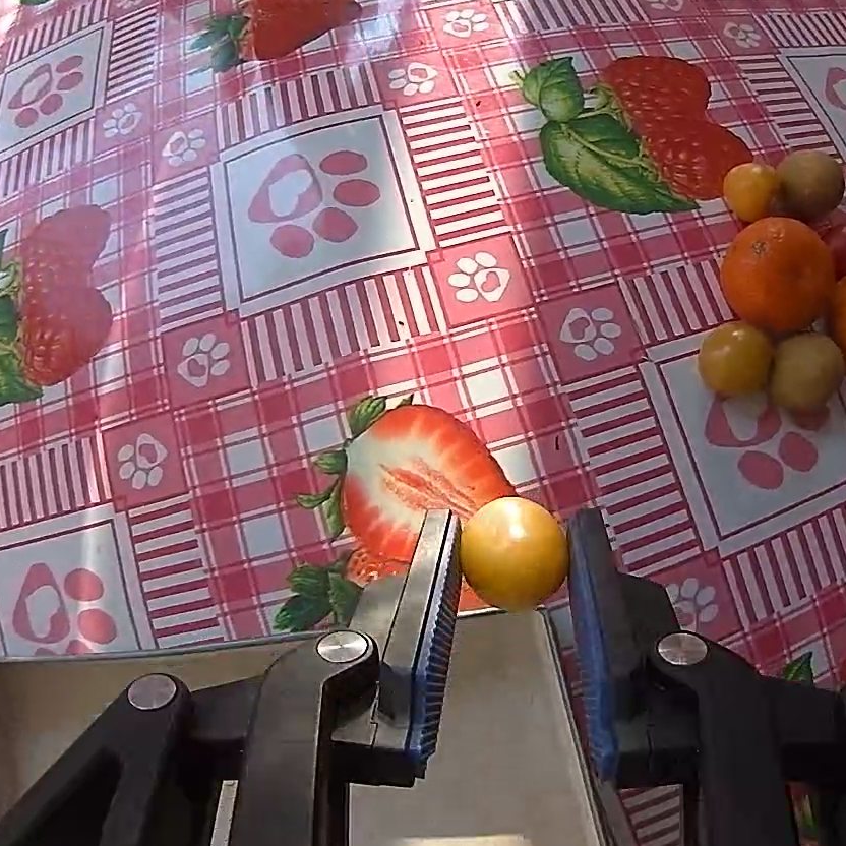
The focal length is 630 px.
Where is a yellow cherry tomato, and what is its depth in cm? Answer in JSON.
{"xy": [515, 553], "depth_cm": 11.1}
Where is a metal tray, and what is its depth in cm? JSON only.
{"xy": [489, 751], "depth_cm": 16.0}
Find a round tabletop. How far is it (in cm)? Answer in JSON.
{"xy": [326, 202], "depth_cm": 21.1}
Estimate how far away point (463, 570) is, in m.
0.115
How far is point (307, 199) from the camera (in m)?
0.211
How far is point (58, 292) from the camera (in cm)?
19.6
